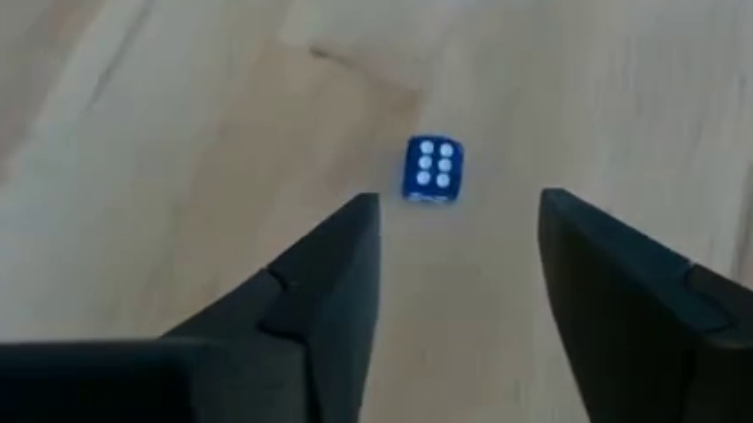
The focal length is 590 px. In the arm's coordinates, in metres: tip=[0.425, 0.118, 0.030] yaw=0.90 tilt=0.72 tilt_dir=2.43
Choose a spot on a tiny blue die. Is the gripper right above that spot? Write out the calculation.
Tiny blue die: pixel (432, 161)
Going straight down, the gripper lands at: (453, 252)
Gap right in the image ≈ -0.006 m
Gap up in the image ≈ 0.018 m
Image right, in the arm's axes = (cos(yaw), sin(yaw)) = (cos(0.90), sin(0.90)) = (0.622, 0.783)
Image up, in the arm's axes = (-sin(yaw), cos(yaw)) = (-0.783, 0.622)
Move = gap right × image right + gap up × image up = -0.006 × (0.622, 0.783) + 0.018 × (-0.783, 0.622) = (-0.018, 0.006) m
Target = tip + move = (0.425, 0.118) + (-0.018, 0.006) = (0.407, 0.124) m
Distance to move = √((-0.018)² + 0.006²) = 0.019 m
Lined up (within 0.02 m)? 0.019 < 0.02, so yes
